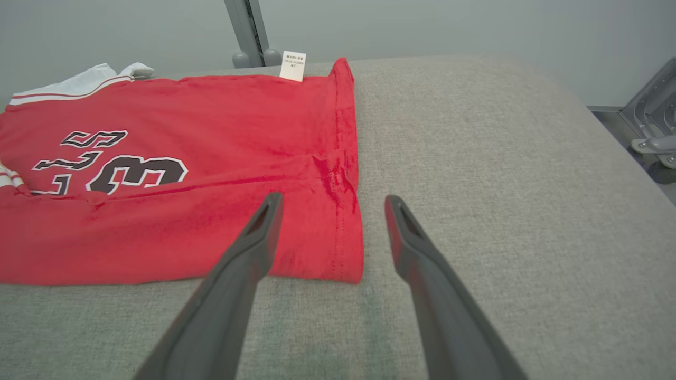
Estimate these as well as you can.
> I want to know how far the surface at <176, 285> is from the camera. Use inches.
6.2
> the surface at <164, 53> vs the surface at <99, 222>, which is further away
surface at <164, 53>
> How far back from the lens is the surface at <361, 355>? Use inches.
5.4
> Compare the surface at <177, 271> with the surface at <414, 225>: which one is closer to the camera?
surface at <414, 225>
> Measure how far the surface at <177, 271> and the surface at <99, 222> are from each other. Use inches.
2.7
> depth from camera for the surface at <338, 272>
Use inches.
6.0
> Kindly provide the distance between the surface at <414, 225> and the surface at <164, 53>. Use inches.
27.1
